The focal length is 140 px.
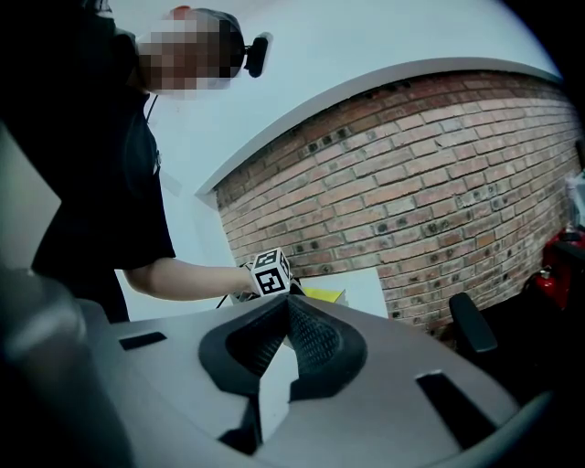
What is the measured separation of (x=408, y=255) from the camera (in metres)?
0.444

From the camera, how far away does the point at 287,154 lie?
2.003 feet

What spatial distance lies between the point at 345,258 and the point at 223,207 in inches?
31.94

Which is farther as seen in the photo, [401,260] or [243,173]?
[243,173]

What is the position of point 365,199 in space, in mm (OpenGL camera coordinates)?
(283, 121, -495)

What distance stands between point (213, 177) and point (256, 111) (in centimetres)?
42.7

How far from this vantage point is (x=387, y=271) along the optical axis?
0.490 m

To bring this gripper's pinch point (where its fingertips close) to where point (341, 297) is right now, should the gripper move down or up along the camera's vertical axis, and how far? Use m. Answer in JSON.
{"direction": "down", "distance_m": 0.125}

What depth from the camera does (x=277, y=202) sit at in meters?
0.675

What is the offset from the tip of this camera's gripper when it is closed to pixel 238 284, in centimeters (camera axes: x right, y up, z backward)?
(-11.4, -6.8, -17.9)

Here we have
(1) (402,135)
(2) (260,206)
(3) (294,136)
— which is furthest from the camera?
(2) (260,206)

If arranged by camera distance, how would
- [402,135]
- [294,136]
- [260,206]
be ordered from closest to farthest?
[402,135] → [294,136] → [260,206]

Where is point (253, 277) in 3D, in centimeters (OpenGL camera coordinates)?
(-8.1, -9.8, -27.6)

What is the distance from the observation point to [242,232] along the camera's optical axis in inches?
32.46

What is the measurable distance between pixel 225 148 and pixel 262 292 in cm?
67.9

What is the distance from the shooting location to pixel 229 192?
82.7cm

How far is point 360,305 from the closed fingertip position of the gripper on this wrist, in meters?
0.333

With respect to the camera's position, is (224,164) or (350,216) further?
(224,164)

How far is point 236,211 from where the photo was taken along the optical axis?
0.824 m

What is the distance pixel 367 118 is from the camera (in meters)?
0.425

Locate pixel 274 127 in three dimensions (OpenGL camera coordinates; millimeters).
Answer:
(-73, 427, -491)

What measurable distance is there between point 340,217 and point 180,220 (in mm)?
910

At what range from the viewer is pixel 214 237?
85.1cm

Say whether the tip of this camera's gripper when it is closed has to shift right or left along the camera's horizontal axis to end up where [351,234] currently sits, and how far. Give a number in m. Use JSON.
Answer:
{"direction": "right", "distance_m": 0.248}

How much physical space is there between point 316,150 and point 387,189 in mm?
332

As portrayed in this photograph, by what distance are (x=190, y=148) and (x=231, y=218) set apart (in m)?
0.575

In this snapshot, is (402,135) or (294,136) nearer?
(402,135)
